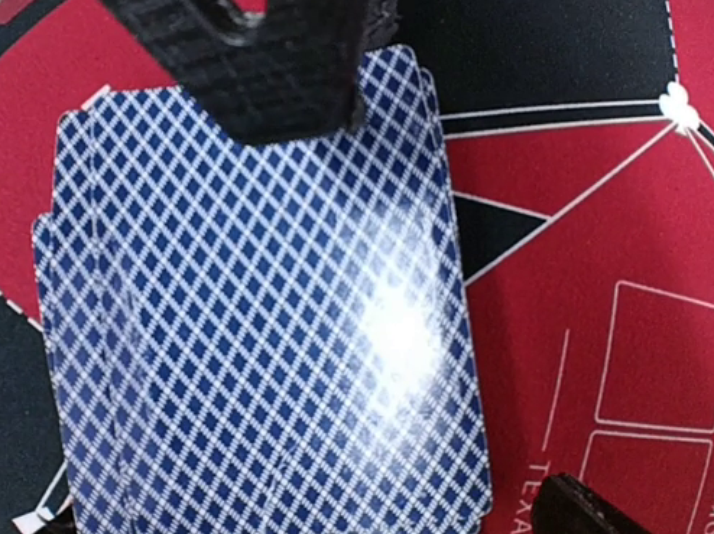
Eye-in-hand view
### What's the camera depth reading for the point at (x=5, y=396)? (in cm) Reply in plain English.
About 9 centimeters from the camera.

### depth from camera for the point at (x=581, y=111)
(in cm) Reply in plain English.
The depth is 12 centimeters.

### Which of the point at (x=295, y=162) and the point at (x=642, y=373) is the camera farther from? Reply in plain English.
The point at (x=642, y=373) is the more distant one.

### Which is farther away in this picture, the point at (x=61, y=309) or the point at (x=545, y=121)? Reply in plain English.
My answer is the point at (x=545, y=121).

